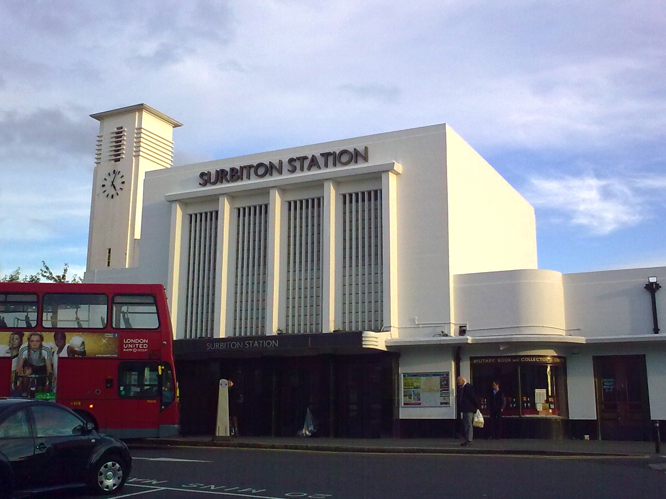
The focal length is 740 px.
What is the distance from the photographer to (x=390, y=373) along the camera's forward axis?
23969mm

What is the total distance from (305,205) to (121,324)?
9.65 metres

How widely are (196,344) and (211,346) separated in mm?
684

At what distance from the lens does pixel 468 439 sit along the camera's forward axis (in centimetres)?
1944

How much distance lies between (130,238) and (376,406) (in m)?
17.3

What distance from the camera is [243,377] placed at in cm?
2617

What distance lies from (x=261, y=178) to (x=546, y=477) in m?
17.1

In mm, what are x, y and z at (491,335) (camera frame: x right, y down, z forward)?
(4976, 2703, 23172)

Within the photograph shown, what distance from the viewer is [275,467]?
1470cm

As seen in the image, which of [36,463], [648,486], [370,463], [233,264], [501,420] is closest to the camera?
[36,463]

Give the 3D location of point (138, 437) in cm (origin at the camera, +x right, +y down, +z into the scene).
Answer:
(-498, 480, 1891)

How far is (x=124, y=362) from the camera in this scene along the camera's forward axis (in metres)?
18.9

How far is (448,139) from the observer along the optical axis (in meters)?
24.9

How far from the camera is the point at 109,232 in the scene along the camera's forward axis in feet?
119

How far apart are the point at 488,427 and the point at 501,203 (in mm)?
10223

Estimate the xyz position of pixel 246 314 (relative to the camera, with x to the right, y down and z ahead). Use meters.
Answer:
(-3.15, 2.35, 26.89)

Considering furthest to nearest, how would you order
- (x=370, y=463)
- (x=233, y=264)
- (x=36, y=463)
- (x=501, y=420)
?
(x=233, y=264), (x=501, y=420), (x=370, y=463), (x=36, y=463)

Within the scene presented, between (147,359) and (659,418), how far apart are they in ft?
48.5

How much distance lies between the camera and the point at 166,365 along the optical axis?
1920 centimetres

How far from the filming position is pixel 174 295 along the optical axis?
2816 centimetres

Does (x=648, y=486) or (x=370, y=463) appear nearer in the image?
(x=648, y=486)

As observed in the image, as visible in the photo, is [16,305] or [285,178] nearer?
[16,305]
